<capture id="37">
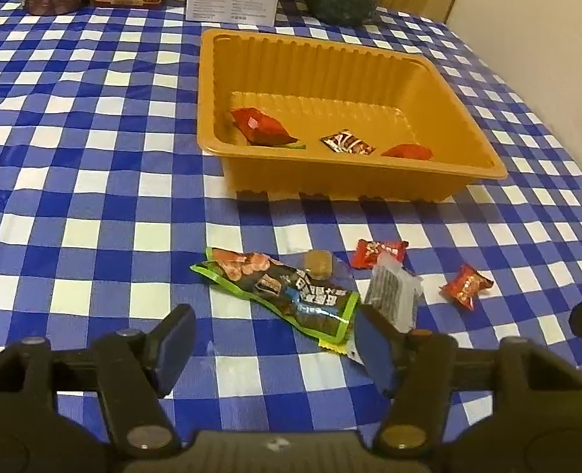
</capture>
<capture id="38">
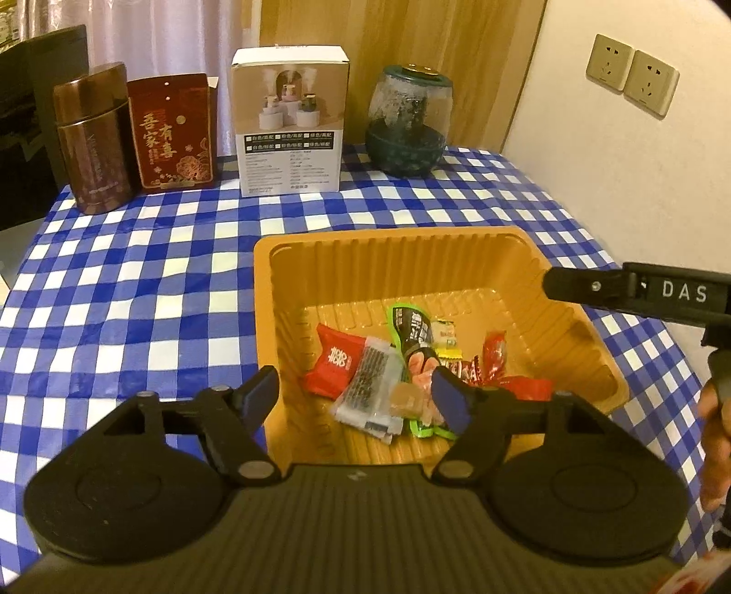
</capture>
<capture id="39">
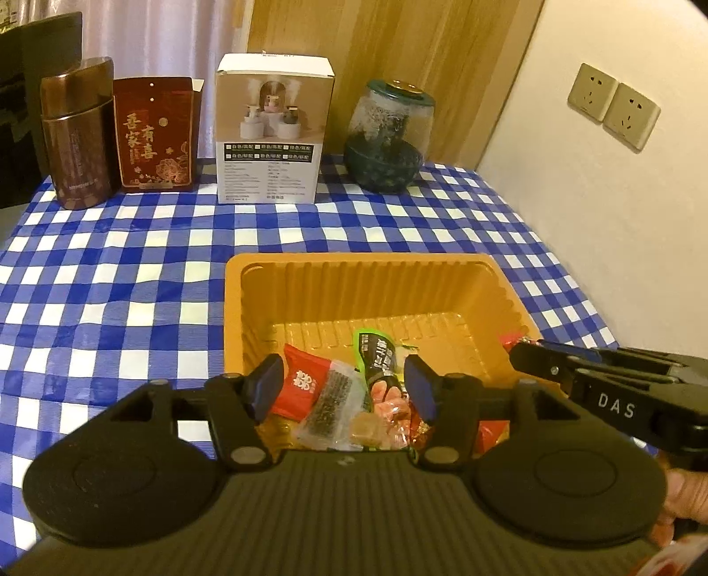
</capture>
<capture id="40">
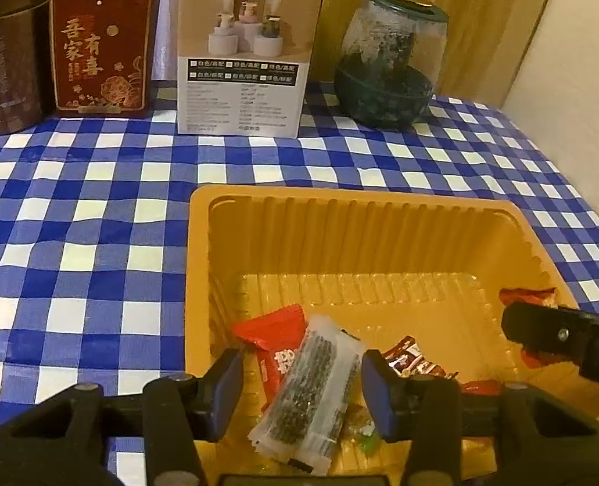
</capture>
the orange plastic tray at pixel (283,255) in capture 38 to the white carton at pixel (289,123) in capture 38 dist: 18.8 cm
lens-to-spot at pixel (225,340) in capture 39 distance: 20.9 cm
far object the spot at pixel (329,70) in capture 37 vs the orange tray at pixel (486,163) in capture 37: The spot at pixel (329,70) in capture 37
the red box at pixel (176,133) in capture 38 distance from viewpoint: 35.2 cm
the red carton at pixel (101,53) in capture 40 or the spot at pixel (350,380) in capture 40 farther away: The red carton at pixel (101,53) in capture 40
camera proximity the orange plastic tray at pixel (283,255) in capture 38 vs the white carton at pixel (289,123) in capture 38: The orange plastic tray
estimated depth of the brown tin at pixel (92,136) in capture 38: 29.3 cm
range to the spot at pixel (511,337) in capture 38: 31.1 cm
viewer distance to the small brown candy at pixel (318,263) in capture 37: 31.5 cm
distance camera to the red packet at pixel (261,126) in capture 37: 37.9 cm
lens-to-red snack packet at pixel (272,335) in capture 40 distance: 26.0 cm
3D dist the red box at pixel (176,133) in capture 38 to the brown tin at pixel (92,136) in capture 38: 11.6 cm
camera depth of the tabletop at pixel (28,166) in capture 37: 32.1 cm
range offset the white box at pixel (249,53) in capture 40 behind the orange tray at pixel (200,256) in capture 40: 14.2 cm
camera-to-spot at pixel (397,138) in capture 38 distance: 44.2 cm
